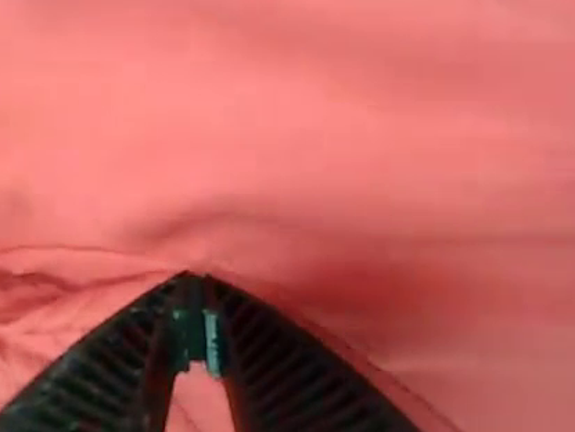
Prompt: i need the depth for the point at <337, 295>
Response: 0.132 m

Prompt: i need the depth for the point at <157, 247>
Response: 0.128 m

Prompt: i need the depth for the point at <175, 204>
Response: 0.123 m

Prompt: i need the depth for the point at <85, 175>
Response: 0.121 m

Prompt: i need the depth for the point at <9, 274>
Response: 0.128 m

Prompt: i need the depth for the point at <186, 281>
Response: 0.125 m

